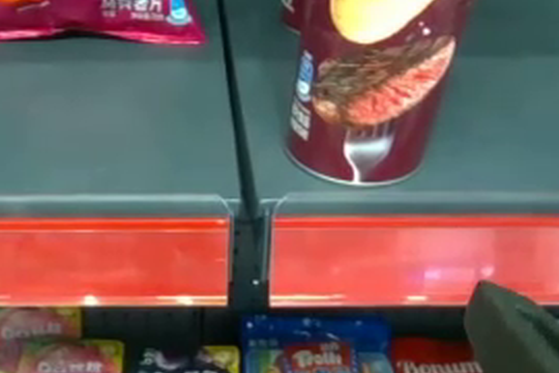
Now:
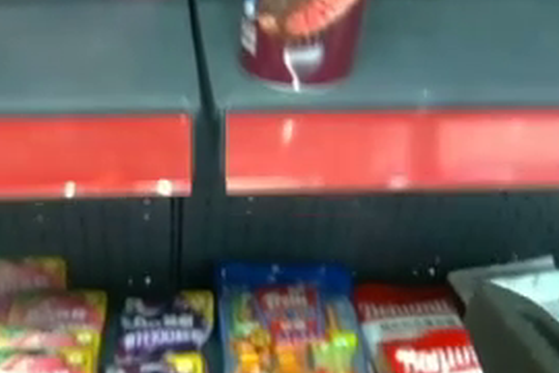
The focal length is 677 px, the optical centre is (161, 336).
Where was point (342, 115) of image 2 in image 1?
[414, 221]
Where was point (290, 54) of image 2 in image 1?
[351, 145]
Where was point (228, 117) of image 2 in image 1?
[274, 219]
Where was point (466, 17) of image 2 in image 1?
[553, 86]
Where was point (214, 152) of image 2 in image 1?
[256, 252]
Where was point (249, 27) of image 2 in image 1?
[301, 109]
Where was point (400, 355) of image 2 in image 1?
out of view
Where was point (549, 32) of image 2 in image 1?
out of view
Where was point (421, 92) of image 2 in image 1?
[501, 191]
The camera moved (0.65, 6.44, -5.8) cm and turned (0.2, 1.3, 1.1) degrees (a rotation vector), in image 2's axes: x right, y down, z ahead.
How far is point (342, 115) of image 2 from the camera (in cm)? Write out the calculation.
Match in image 1: (414, 221)
Lens distortion: small
Without the rotation = (414, 221) rotated by (-0.2, -1.3, -1.1) degrees = (394, 220)
Disparity in y = 220 − 115 = 105 px
Pixels from centre = 220 − 336 = -116 px
Depth = (focal length × move down − pixels from centre × move ahead) ÷ disparity = (677 × 6.44 − (-116) × (-5.8)) ÷ 105 = (4359.88 − 672.8) ÷ 105 = 3687.08 ÷ 105 = 35.1 cm
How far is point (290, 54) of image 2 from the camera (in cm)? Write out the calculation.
Match in image 1: (351, 145)
Lens distortion: small
Without the rotation = (351, 145) rotated by (-0.2, -1.3, -1.1) degrees = (331, 145)
Disparity in y = 145 − 54 = 91 px
Pixels from centre = 145 − 336 = -191 px
Depth = (focal length × move down − pixels from centre × move ahead) ÷ disparity = (677 × 6.44 − (-191) × (-5.8)) ÷ 91 = (4359.88 − 1107.8) ÷ 91 = 3252.08 ÷ 91 = 35.7 cm
